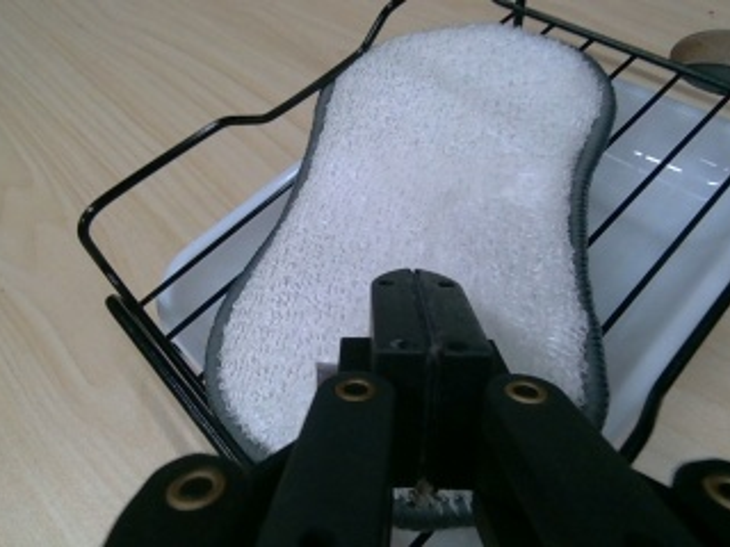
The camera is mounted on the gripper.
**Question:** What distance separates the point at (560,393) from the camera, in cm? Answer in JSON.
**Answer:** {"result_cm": 6.8}

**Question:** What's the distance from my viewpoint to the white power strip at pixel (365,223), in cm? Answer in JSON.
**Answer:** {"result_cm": null}

